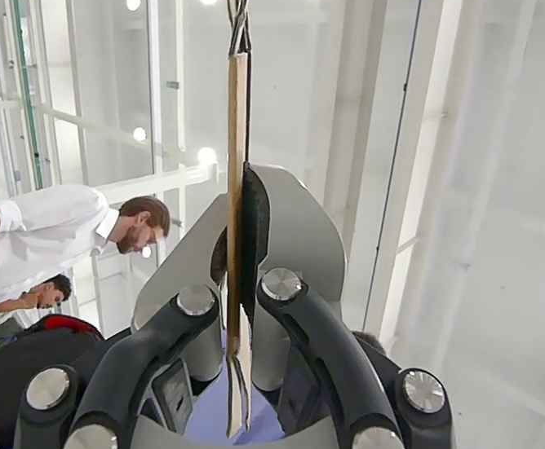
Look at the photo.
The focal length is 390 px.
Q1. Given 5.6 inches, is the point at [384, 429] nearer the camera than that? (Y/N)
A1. Y

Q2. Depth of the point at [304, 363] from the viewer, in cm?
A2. 8 centimetres

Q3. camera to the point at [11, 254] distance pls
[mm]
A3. 1214 millimetres

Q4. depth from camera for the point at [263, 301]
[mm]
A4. 86 millimetres

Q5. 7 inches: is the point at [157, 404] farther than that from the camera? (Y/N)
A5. N

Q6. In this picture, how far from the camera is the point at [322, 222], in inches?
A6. 4 inches

